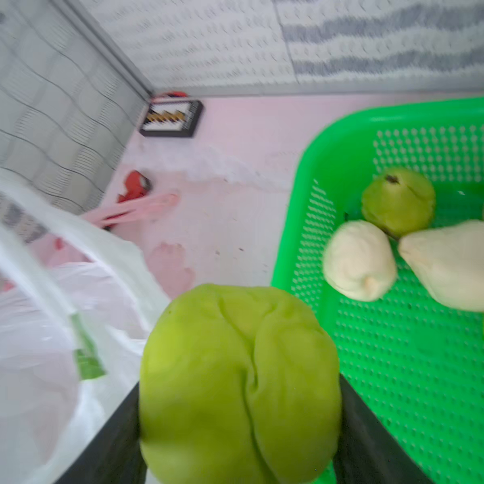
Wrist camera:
[request] Distance from the basket at (455, 410) to the green pear at (399, 197)? Report lengths in inches. Roughly is fine. Just the number.
[reply] 7
[request] Would a 4.3 inches slot accommodate the green pear at (399, 197) widthwise? True or false?
[reply] True
